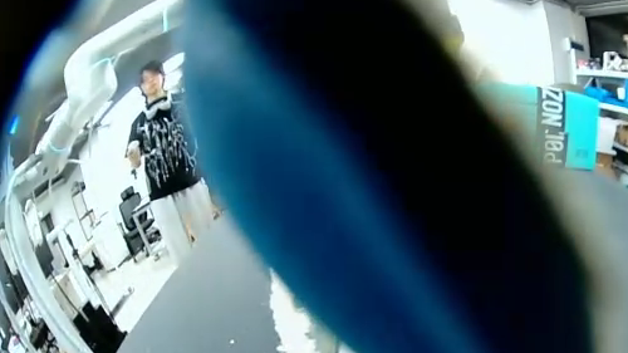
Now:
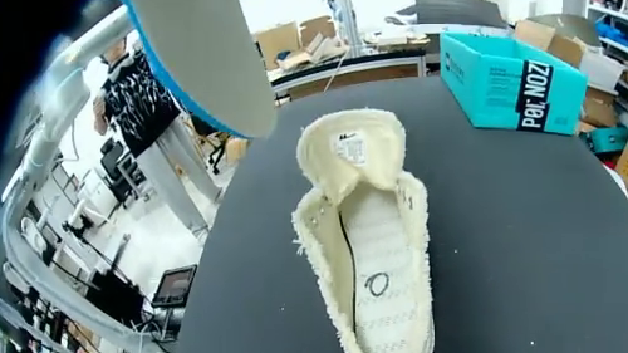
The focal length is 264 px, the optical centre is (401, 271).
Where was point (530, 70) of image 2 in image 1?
[545, 96]
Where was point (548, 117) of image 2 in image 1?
[568, 150]
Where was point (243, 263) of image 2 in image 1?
[205, 285]
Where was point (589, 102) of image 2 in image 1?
hidden
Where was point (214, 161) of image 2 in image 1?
hidden
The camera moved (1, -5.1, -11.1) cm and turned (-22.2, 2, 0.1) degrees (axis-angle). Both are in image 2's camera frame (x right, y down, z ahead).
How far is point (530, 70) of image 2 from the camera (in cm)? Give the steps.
In image 1: (545, 96)
Lens distortion: too large to triangulate
Depth by eye ≈ 30.1 cm
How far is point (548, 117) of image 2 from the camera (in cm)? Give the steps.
In image 1: (568, 150)
Lens distortion: too large to triangulate
Depth by eye ≈ 37.7 cm
